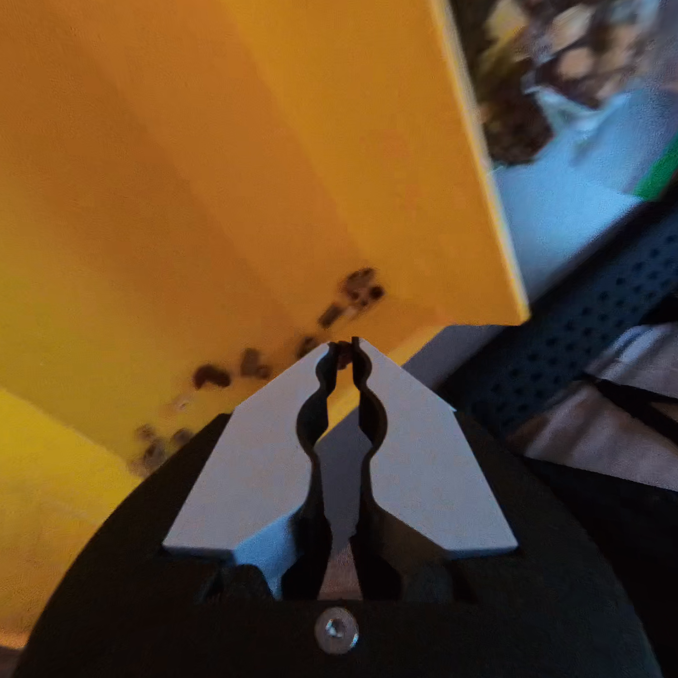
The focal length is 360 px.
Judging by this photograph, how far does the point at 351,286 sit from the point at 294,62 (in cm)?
10.7

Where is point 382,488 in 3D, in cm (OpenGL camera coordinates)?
(0.9, -3.1, -7.2)

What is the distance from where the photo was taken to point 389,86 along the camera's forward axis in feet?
0.426

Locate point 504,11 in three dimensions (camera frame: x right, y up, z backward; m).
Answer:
(0.073, 0.140, -0.173)

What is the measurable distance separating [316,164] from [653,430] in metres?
0.352

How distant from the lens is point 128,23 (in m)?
0.158

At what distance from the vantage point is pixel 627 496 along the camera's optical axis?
275 mm

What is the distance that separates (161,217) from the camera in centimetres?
18.2

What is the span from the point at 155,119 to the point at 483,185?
14.0 centimetres

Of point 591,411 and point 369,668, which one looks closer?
point 369,668

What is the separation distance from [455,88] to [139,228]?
0.473ft

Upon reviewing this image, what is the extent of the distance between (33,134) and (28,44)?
0.029 meters

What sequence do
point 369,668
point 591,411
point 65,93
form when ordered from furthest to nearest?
point 591,411 → point 65,93 → point 369,668

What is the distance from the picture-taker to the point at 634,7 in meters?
0.192

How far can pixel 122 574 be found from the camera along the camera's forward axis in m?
0.058

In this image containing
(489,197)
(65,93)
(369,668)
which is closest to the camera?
(369,668)

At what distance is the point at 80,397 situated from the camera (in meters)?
0.188

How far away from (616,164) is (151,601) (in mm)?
268

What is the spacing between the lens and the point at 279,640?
0.045m

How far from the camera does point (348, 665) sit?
0.043m

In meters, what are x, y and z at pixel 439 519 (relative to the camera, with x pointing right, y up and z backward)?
(0.019, -0.034, -0.065)

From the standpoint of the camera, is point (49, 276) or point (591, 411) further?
point (591, 411)

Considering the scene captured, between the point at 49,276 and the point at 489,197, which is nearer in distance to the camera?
the point at 489,197
